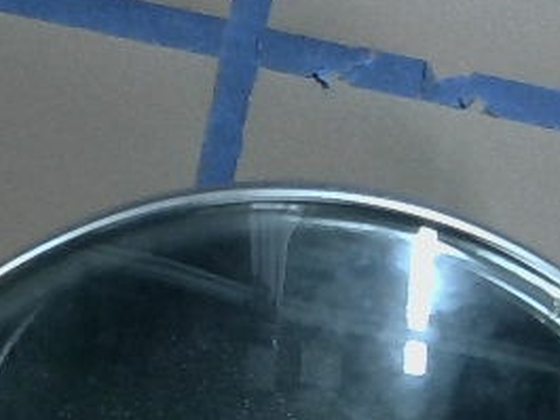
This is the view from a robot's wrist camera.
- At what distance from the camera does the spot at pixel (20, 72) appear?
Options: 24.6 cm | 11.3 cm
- 24.6 cm
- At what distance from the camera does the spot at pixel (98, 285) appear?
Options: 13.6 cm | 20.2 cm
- 20.2 cm
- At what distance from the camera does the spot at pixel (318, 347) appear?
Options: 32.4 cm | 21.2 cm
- 21.2 cm
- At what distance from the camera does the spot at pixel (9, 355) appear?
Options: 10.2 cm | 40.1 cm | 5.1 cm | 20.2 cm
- 20.2 cm
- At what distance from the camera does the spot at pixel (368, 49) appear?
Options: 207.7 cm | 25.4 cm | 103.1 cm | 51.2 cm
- 25.4 cm
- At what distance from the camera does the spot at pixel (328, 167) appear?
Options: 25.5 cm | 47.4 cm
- 25.5 cm
